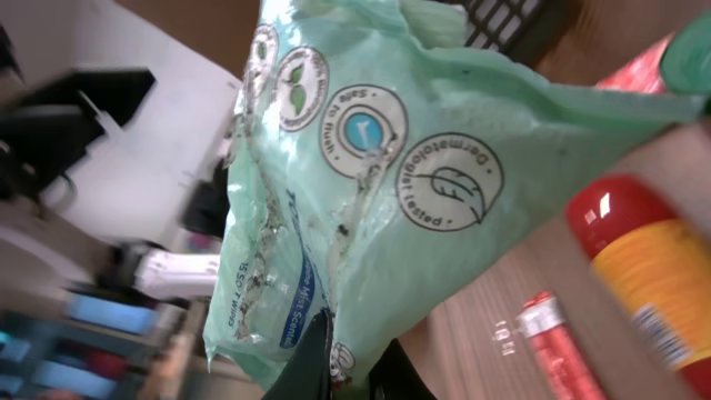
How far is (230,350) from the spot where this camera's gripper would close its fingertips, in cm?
4.1

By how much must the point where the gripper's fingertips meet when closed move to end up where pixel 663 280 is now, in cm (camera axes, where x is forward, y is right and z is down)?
(10.3, 17.3, 1.0)

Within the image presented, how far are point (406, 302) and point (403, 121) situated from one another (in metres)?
0.034

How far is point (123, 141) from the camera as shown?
7.965 feet

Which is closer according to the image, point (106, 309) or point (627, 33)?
point (627, 33)

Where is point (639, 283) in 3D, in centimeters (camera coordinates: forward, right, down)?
(20.6, 16.7, 4.9)

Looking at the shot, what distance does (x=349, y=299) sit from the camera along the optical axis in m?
0.065

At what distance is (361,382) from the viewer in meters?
0.067

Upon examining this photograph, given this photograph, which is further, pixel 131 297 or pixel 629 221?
pixel 131 297

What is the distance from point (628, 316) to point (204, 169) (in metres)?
2.674

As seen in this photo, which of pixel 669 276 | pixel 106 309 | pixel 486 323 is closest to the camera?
pixel 669 276

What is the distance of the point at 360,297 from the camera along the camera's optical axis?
0.065m

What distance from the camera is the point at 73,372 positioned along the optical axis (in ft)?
7.315

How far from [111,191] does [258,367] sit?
9.522ft

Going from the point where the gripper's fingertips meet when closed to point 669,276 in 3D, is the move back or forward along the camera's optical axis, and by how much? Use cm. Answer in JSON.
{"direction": "forward", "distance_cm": 10.2}

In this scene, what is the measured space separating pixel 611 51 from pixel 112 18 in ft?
9.056

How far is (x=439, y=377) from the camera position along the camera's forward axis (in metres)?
0.364

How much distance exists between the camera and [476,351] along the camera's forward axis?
1.121ft

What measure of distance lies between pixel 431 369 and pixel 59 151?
0.386 metres

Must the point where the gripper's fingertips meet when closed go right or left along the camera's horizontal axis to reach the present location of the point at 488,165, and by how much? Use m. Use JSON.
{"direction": "right", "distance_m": 0.024}

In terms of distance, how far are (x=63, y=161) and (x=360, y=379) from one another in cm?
31.0

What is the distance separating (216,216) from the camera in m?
2.337

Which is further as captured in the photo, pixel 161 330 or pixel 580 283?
pixel 161 330

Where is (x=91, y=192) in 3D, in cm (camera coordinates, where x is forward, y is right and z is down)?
(246.6, -179.8, -4.5)

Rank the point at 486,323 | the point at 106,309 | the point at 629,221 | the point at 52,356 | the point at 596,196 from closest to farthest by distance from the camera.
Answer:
the point at 629,221 → the point at 596,196 → the point at 486,323 → the point at 106,309 → the point at 52,356

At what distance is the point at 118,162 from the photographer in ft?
8.062

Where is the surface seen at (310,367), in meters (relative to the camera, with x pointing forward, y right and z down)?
(0.065, -0.007, 0.030)
